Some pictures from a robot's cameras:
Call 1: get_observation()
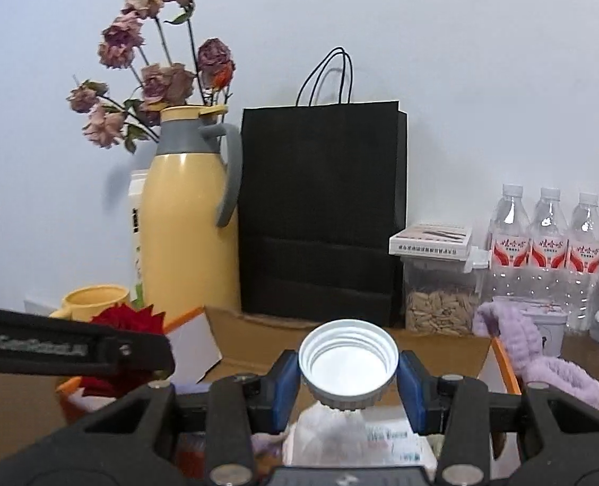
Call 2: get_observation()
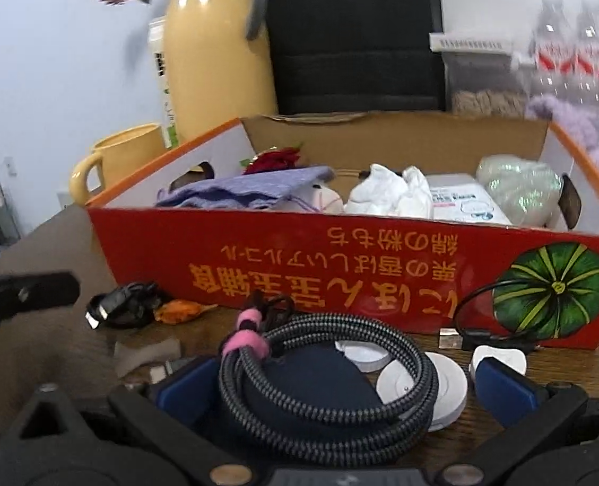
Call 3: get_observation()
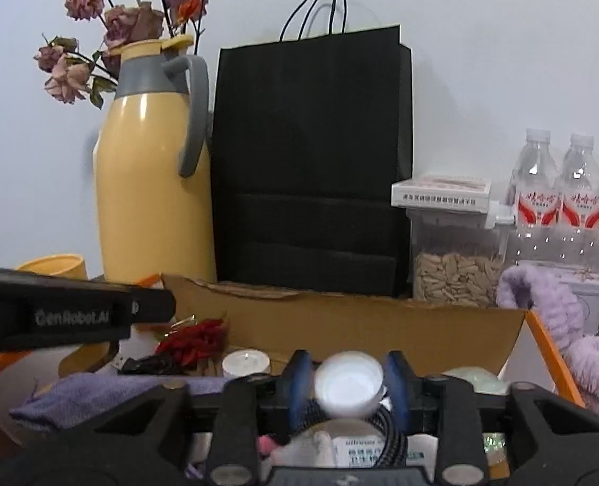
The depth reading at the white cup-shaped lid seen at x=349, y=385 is 138 mm.
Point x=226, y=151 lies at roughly 521 mm from the camera.
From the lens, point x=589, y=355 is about 225 mm away.
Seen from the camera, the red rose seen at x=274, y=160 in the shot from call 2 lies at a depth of 382 mm.
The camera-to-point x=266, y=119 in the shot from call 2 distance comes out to 416 mm.
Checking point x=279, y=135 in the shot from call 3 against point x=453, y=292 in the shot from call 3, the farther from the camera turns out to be point x=279, y=135 in the shot from call 3.
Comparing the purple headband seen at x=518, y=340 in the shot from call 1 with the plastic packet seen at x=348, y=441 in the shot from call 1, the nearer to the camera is the plastic packet.
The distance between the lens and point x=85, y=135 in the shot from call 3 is 783 mm.
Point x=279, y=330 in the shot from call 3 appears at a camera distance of 333 mm.
